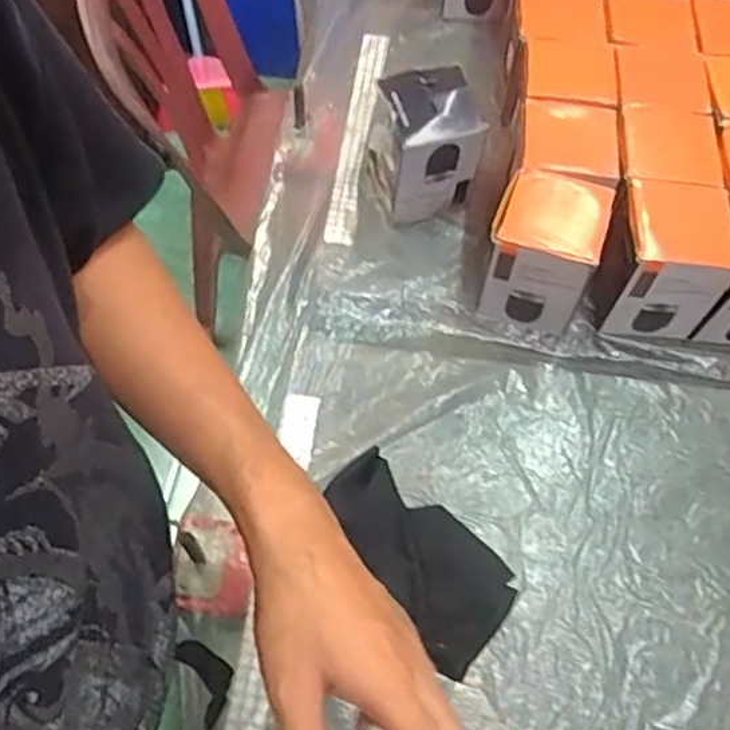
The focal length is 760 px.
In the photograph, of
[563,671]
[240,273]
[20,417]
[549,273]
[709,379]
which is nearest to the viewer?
[20,417]

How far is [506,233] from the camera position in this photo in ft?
2.178

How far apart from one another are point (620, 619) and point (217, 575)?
34.1 centimetres

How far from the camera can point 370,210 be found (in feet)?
2.782

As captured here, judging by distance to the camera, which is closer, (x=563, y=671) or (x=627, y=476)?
(x=563, y=671)

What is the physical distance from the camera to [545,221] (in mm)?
677

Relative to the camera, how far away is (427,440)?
704 mm

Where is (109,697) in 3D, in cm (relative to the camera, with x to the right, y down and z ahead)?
(-12.2, 15.9, 36.1)

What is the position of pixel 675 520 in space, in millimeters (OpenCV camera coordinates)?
(276, 138, 676)

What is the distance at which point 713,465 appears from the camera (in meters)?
0.701

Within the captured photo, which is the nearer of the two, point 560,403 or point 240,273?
point 560,403

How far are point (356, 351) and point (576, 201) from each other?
9.84 inches

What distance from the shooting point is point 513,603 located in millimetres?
635

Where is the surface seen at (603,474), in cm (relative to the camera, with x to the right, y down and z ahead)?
(21.8, 10.0, 69.3)

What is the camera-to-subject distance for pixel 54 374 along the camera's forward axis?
0.283 meters

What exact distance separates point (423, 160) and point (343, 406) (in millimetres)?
250

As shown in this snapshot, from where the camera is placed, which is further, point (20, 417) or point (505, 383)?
point (505, 383)

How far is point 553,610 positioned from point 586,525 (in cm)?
8.1

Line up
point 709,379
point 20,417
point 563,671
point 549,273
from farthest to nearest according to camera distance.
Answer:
point 709,379, point 549,273, point 563,671, point 20,417

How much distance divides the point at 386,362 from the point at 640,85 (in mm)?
373

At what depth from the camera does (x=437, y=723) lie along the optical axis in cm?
36.2

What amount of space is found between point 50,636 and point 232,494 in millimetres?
112

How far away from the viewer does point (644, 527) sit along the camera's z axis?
673mm
